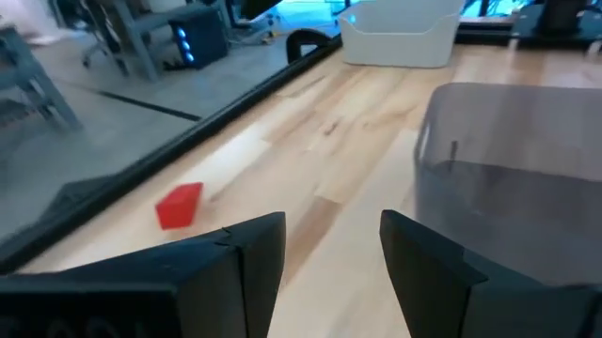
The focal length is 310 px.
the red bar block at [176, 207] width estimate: 4.0 cm
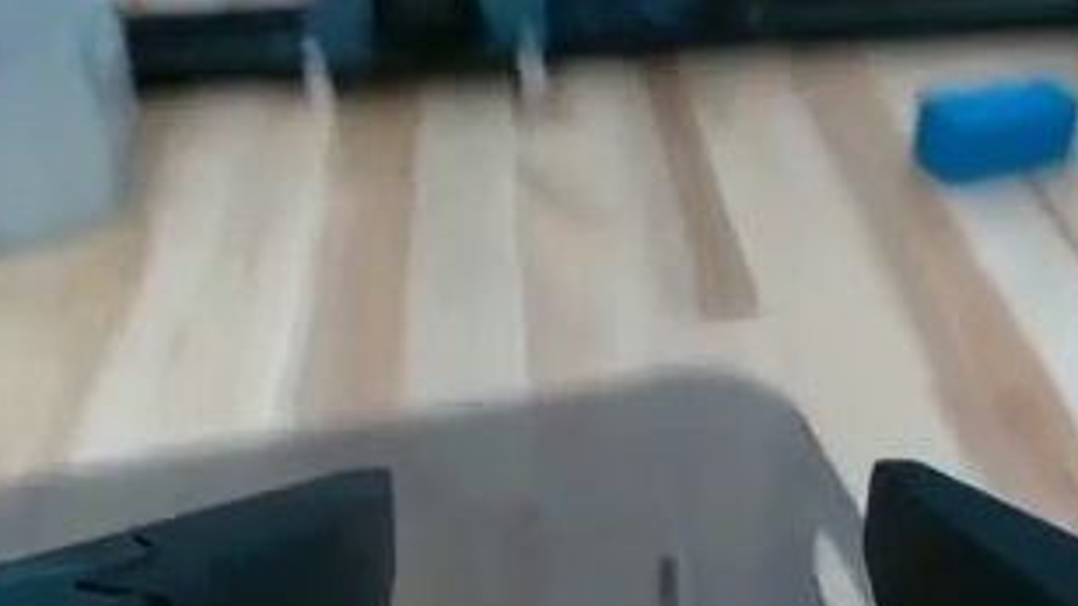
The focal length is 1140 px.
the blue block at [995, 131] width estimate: 3.8 cm
